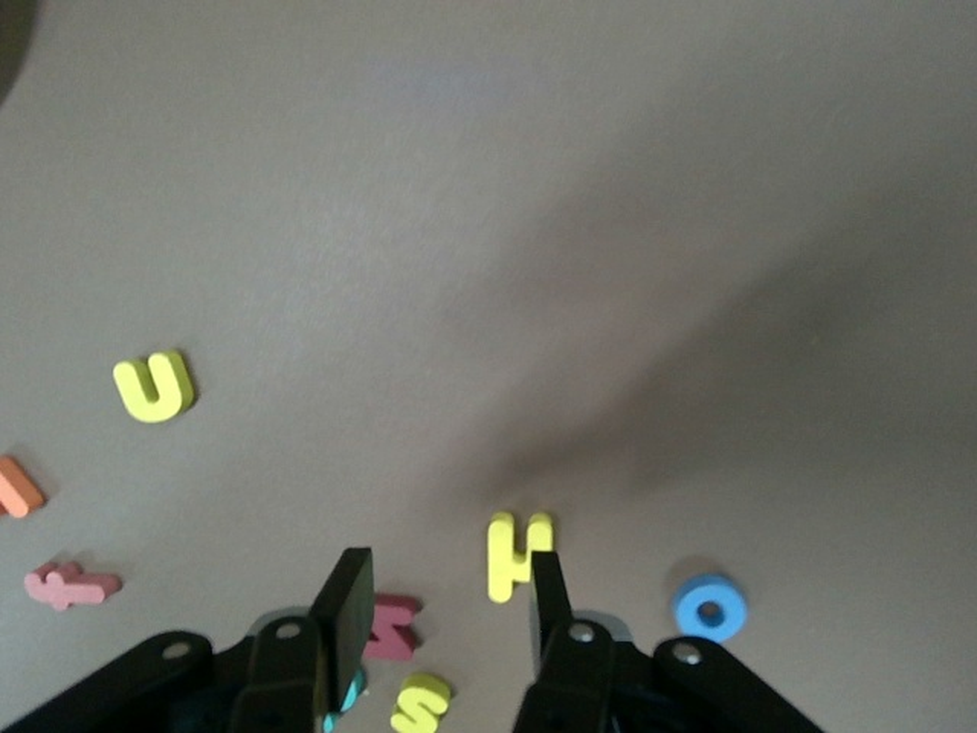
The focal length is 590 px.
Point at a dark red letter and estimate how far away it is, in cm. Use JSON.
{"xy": [394, 626], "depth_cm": 23.0}
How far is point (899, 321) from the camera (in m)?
0.20
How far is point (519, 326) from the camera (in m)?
0.21
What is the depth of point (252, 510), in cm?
23.3
